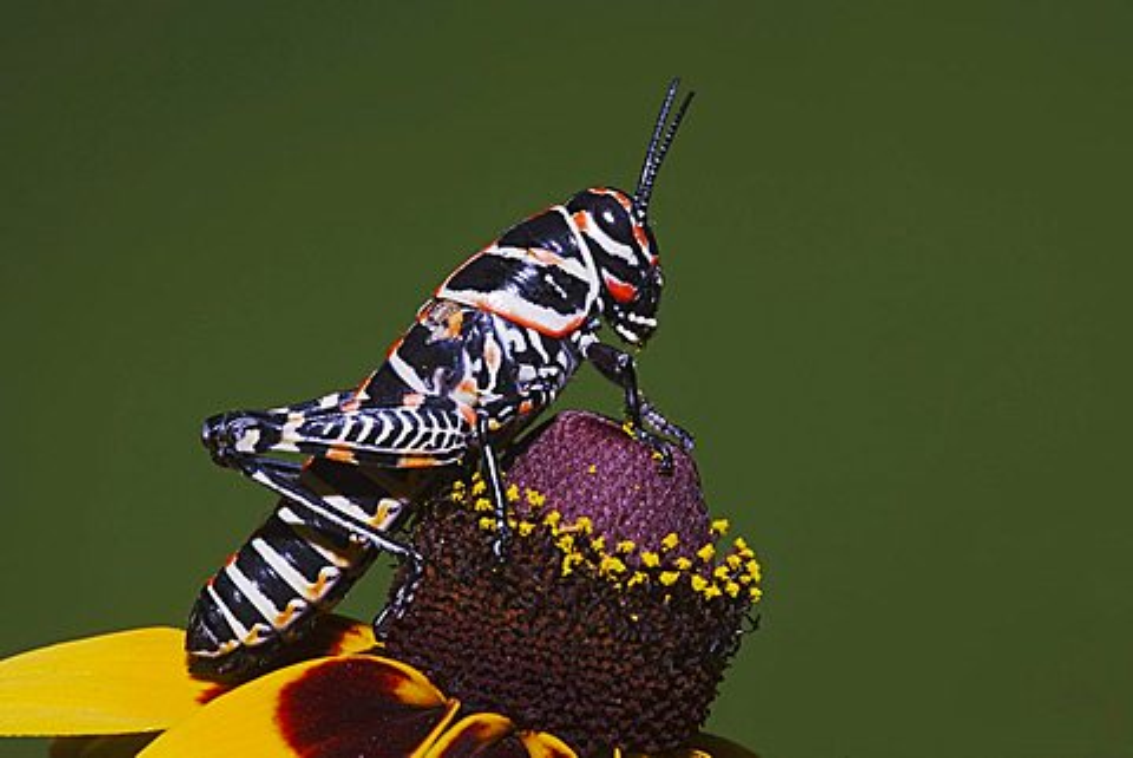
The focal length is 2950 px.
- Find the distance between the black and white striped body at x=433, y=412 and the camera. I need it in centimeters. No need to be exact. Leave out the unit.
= 12
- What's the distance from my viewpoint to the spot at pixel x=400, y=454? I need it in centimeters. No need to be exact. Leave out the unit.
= 12
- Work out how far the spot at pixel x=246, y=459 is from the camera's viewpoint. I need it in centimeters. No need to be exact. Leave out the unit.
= 12
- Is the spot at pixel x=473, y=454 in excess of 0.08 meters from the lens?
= yes
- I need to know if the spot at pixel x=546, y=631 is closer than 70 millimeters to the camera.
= no
